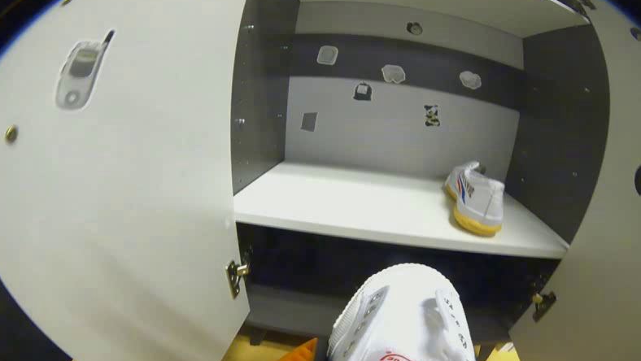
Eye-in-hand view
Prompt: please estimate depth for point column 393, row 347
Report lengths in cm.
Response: The camera is 8.8 cm from point column 393, row 347.

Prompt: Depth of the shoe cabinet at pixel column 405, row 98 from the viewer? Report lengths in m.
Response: It's 0.476 m away.

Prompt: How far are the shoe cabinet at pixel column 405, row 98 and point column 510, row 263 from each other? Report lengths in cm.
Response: Best guess: 41.5 cm.

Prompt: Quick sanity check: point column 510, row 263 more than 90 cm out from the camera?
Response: Nope.

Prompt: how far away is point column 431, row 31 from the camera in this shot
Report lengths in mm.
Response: The camera is 414 mm from point column 431, row 31.

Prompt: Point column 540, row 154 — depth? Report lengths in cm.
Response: Close to 34.4 cm.

